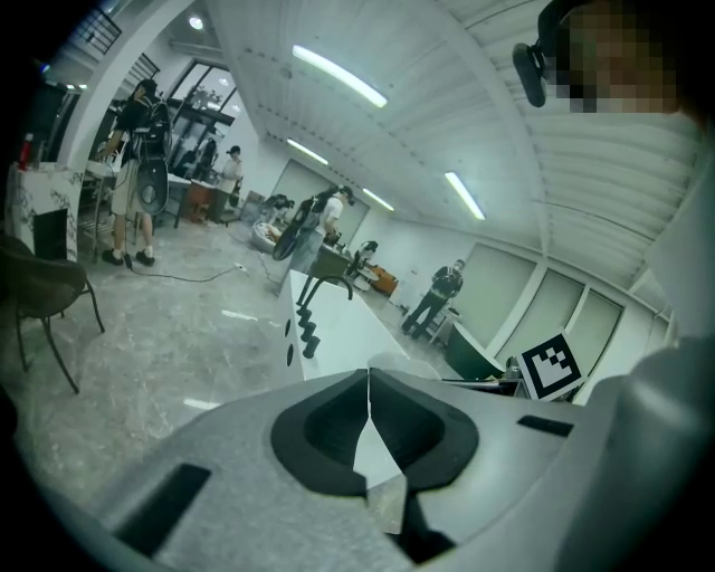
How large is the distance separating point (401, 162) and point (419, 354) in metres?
3.568

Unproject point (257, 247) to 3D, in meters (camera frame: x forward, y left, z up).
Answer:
(3.002, 2.095, 0.780)

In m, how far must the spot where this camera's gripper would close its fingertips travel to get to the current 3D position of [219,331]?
1.473

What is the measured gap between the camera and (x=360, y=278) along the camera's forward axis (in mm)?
4310

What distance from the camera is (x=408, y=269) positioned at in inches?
191.99

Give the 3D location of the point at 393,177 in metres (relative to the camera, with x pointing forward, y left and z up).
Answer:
(3.543, -0.725, 2.584)

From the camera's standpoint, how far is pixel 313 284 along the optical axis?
147.5 centimetres

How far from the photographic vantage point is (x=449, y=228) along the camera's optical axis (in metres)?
4.230

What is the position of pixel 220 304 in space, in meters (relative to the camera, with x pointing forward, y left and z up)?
(1.272, 1.296, -0.163)

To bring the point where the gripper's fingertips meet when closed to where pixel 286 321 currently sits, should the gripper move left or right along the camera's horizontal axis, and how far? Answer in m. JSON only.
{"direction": "left", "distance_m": 0.473}

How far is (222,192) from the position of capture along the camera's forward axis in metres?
2.608

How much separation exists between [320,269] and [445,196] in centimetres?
296.4

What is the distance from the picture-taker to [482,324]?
3.022 meters

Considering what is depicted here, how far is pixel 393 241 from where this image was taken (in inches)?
222.77

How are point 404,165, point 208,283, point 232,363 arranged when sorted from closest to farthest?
1. point 232,363
2. point 208,283
3. point 404,165

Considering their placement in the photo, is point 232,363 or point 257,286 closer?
point 232,363

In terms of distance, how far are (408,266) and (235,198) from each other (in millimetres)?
4734

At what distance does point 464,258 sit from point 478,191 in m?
1.783

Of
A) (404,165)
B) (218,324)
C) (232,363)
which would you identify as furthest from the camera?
(404,165)

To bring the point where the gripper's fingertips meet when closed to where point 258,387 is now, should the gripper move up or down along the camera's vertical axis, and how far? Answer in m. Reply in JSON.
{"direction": "down", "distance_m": 0.581}

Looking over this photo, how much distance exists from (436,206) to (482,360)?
3496 millimetres

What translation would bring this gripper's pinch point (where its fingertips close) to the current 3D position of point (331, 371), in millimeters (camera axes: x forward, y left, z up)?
(1079, 247, -589)

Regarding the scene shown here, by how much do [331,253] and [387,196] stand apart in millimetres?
3459

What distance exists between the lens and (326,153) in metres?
3.836

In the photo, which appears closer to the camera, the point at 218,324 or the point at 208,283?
the point at 218,324

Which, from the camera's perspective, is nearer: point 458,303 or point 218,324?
point 218,324

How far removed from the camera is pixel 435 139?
71.43 inches
